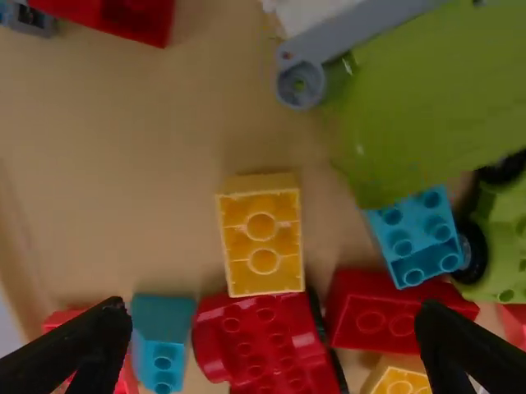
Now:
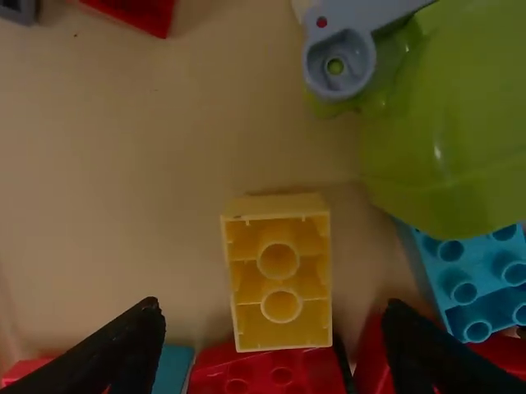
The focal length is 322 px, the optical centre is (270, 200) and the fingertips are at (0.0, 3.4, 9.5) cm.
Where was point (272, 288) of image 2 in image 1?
[257, 247]
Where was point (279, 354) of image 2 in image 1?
[263, 298]
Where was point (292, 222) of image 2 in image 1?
[271, 196]
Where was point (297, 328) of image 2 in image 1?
[276, 278]
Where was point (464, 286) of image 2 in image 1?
[403, 244]
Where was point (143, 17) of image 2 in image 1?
[145, 33]
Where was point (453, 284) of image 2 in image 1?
[394, 242]
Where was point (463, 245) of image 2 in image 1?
[402, 212]
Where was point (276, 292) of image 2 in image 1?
[260, 251]
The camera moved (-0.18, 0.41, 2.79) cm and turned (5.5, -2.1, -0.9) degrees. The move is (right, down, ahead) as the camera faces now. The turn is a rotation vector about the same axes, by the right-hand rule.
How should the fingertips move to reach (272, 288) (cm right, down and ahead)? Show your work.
Same point in image 1: (257, 247)
Lens distortion: small
Corrected for the turn = (257, 247) rotated by (-5.5, 2.1, 0.9) degrees = (268, 279)
Shift in y = 279 − 288 = -9 px, too small to triangulate
Depth ≈ 10.3 cm
Right of the camera = (x − centre x) × depth ÷ focal length = (272 − 270) × 10.3 ÷ 322 = 0.1 cm
Down from the camera = (y − centre y) × depth ÷ focal length = (288 − 200) × 10.3 ÷ 322 = 2.8 cm
From the fingertips = (right, down, depth) − fingertips = (0.1, 2.8, 10.3) − (0.0, 3.4, 9.5) = (0.1, -0.6, 0.8) cm
Between the fingers? maybe
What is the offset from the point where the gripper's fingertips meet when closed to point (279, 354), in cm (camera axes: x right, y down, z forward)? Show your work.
Same point in image 1: (263, 298)
Lens distortion: small
Corrected for the turn = (263, 298) rotated by (-5.5, 2.1, 0.9) degrees = (273, 333)
Shift in y = 333 − 354 = -21 px
Pixels from centre = 333 − 200 = 133 px
Depth = (focal length × move down − pixels from centre × move ahead) ÷ shift = (322 × 0.41 − 133 × 2.79) ÷ (-21) = (132.02 − 371.07) ÷ (-21) = -239.05 ÷ (-21) = 11.4 cm
Right of the camera = (x − centre x) × depth ÷ focal length = (279 − 270) × 11.4 ÷ 322 = 0.3 cm
Down from the camera = (y − centre y) × depth ÷ focal length = (354 − 200) × 11.4 ÷ 322 = 5.5 cm
From the fingertips = (right, down, depth) − fingertips = (0.3, 5.5, 11.4) − (0.0, 3.4, 9.5) = (0.3, 2.1, 1.9) cm
Between the fingers? no
